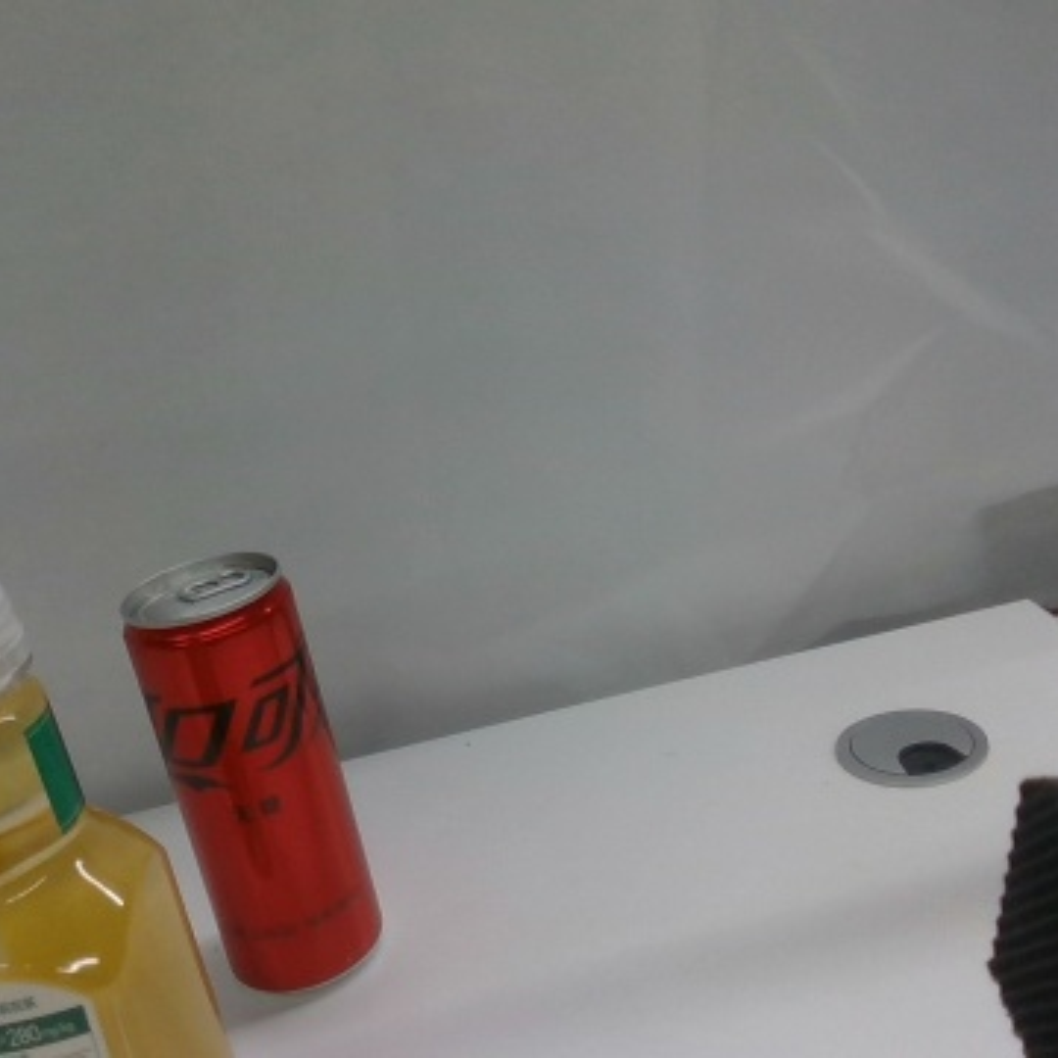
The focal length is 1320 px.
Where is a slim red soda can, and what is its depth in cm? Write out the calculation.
Location: (257, 771)
Edge pixels: (191, 563), (325, 983)
Span in pixels = sqrt((325 - 191)^2 + (983 - 563)^2) = 441 px
Physical span ≈ 15.3 cm
Depth = focal length * physical span / span in pixels = 1320 * 15.3 / 441 = 45.8 cm
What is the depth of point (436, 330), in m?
0.59
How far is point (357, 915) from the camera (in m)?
0.47
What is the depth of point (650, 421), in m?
0.62
